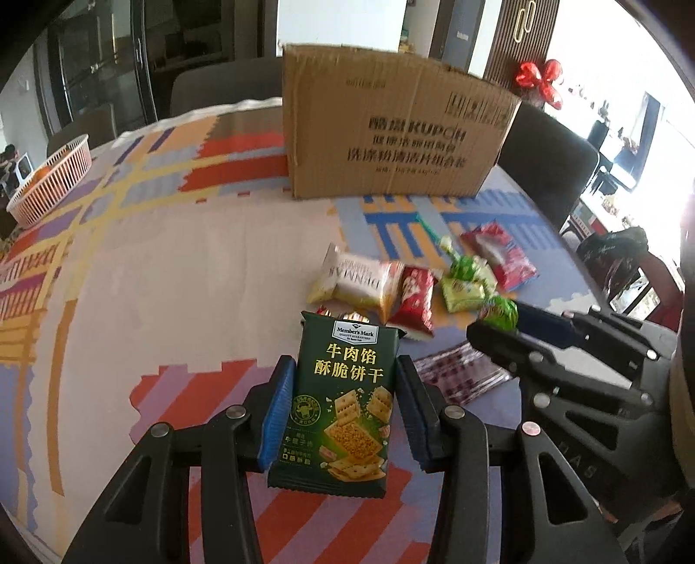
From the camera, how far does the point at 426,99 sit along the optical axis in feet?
0.580

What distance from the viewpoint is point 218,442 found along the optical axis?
0.061 metres

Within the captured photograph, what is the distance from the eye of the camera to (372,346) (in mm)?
115

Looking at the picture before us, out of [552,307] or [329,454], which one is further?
[552,307]

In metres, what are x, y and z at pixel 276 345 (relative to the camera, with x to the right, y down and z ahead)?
(-0.046, 0.034, 0.173)

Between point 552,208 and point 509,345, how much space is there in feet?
2.232

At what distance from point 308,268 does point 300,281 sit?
14 mm

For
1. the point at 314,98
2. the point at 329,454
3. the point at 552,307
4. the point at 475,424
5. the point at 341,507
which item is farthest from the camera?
the point at 552,307

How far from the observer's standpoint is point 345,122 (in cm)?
19.0

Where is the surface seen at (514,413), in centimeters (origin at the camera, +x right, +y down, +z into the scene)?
(12.5, 8.7, 15.4)

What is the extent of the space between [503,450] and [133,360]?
0.226 meters

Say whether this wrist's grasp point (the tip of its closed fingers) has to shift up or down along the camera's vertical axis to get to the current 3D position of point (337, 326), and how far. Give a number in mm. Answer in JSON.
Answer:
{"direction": "up", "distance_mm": 21}

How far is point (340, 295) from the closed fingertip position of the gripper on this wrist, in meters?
0.058

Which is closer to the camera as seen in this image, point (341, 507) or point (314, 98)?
point (341, 507)

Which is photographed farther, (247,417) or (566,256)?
(566,256)

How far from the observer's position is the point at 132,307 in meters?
0.174

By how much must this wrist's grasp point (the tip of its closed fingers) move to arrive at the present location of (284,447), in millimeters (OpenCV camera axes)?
(-25, 31, -31)

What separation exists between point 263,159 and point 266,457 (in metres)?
0.341

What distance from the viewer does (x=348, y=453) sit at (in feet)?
0.317

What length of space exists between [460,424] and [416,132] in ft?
0.777

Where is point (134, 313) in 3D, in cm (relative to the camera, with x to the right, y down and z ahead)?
(-17.4, 1.6, 17.1)

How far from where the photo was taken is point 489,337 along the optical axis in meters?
0.126

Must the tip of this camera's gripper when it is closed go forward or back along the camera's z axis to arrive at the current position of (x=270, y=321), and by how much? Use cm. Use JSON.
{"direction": "forward", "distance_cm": 5.2}

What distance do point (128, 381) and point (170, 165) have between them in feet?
1.046

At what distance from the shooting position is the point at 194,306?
182 millimetres

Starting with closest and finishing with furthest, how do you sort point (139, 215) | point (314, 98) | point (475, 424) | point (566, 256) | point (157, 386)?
point (475, 424) < point (157, 386) < point (314, 98) < point (139, 215) < point (566, 256)

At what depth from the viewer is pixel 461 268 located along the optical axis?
0.661 ft
